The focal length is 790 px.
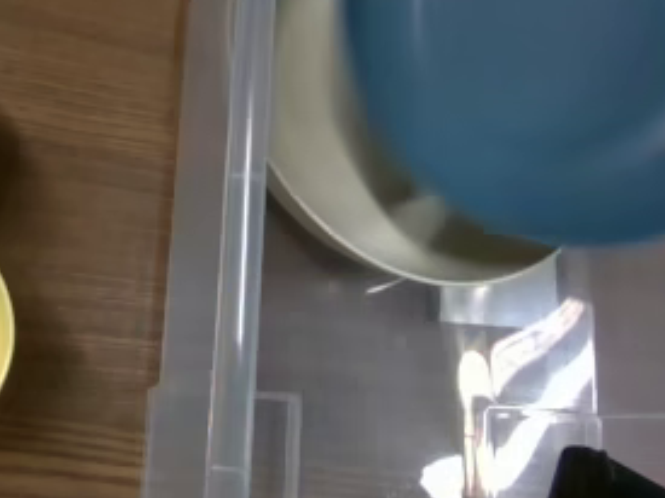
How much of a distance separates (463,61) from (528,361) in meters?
0.168

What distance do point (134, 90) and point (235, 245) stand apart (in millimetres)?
155

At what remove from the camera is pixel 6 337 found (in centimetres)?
24.0

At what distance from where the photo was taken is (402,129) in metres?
0.320

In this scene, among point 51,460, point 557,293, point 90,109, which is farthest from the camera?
point 557,293

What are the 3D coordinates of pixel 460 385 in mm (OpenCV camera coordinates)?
(60, 66, 407)

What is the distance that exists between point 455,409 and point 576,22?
18.6 centimetres

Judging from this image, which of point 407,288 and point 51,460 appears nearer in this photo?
point 51,460

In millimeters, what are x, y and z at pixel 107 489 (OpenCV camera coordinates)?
(-93, 100, 319)

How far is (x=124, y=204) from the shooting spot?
13.31 inches

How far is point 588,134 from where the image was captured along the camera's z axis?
13.74 inches

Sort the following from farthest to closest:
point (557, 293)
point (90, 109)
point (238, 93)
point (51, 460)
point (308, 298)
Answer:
1. point (557, 293)
2. point (308, 298)
3. point (90, 109)
4. point (51, 460)
5. point (238, 93)

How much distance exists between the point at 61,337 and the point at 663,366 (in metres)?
0.327

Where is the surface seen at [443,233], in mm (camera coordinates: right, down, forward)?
(48, -7, 368)

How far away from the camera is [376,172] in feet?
1.199

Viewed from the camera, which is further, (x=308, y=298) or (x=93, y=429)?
(x=308, y=298)

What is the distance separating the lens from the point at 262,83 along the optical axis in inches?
9.18

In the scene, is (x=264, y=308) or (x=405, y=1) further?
(x=264, y=308)

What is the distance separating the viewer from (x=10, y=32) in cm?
32.3

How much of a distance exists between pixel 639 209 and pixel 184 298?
0.604 ft

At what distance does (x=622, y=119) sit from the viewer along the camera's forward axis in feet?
1.152

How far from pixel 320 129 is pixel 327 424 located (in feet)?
0.442

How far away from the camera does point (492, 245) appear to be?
373mm
